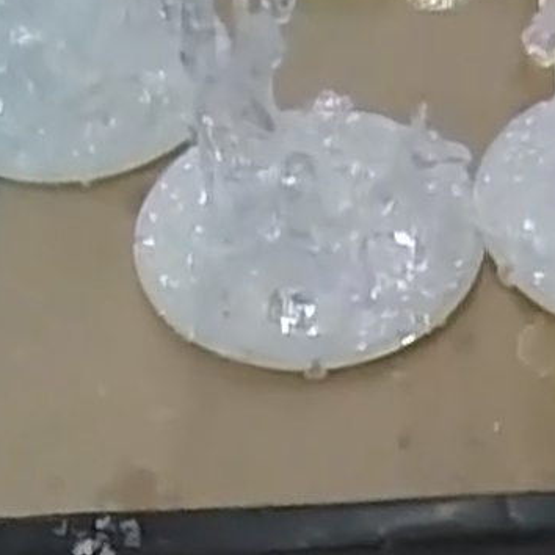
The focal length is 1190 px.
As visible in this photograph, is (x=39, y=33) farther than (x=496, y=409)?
Yes

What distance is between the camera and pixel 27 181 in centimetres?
49.4

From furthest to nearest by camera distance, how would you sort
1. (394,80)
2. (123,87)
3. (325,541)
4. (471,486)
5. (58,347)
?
(394,80) → (123,87) → (58,347) → (471,486) → (325,541)

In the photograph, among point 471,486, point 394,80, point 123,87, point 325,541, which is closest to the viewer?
point 325,541

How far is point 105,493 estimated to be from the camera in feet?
1.322

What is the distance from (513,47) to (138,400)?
0.249 meters

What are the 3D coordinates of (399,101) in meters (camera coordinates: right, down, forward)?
(0.056, -0.081, 0.554)

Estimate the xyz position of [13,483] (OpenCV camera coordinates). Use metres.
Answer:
(-0.091, 0.071, 0.411)

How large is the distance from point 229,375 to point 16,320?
8.6 cm

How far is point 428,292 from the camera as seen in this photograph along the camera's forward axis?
1.399 feet

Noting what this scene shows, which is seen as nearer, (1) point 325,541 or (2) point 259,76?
(1) point 325,541

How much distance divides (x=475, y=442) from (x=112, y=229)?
16.9cm

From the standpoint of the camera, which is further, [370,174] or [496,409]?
[370,174]

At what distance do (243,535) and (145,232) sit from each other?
7.91 inches

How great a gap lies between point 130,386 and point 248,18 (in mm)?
134

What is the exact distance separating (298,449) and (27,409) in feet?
0.322

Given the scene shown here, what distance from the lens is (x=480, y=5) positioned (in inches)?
21.53

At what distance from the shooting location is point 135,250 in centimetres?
45.8

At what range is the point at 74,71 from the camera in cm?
51.0

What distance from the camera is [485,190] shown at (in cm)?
44.9

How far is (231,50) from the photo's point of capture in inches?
16.58

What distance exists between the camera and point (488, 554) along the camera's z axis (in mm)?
279

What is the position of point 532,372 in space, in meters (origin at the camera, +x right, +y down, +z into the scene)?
(0.089, 0.033, 0.412)
